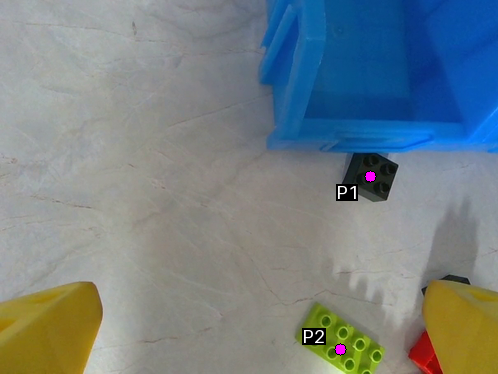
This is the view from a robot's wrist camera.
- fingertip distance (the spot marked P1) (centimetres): 18.2
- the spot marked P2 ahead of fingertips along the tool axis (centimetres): 8.8
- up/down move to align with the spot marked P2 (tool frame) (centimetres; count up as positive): -14.5
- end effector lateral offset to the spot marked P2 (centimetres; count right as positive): 5.9
